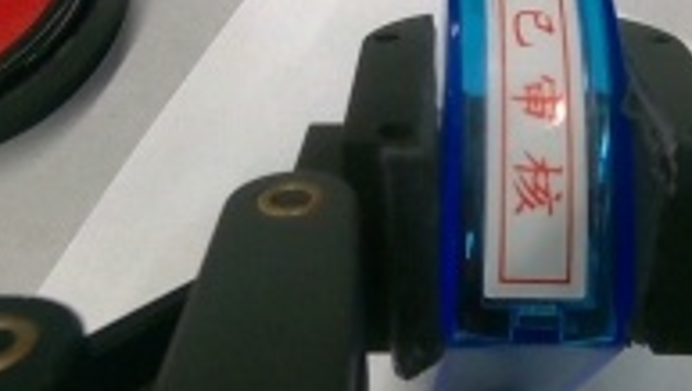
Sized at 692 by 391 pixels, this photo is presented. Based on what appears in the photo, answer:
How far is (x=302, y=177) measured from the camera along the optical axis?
0.083m

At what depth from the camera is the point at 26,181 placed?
0.472 ft

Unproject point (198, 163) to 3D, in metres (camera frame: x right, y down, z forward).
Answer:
(-0.025, -0.006, 0.142)

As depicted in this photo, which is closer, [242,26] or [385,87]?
[385,87]

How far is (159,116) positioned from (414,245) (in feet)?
0.245

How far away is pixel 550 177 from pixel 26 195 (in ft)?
0.312

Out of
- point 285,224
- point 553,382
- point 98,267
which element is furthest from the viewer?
point 98,267

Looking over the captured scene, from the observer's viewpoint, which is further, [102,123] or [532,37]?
[102,123]

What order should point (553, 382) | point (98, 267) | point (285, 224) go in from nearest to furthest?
point (285, 224)
point (553, 382)
point (98, 267)

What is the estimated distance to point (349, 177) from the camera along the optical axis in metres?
0.086

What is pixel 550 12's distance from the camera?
0.093 m

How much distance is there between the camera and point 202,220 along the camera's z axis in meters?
0.138

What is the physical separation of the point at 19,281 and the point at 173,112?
0.123 feet

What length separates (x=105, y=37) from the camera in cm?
14.9

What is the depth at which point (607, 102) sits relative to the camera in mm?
89

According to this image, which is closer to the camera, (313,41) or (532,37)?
(532,37)

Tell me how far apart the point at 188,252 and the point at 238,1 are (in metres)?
0.050

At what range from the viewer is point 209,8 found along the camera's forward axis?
153 millimetres

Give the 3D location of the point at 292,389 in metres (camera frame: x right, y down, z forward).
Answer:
(-0.004, 0.014, 0.057)

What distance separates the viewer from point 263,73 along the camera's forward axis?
147 millimetres

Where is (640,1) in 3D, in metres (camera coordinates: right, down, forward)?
(0.057, -0.038, 0.144)

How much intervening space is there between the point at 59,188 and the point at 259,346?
0.093 meters

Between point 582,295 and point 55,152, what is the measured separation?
0.098 m
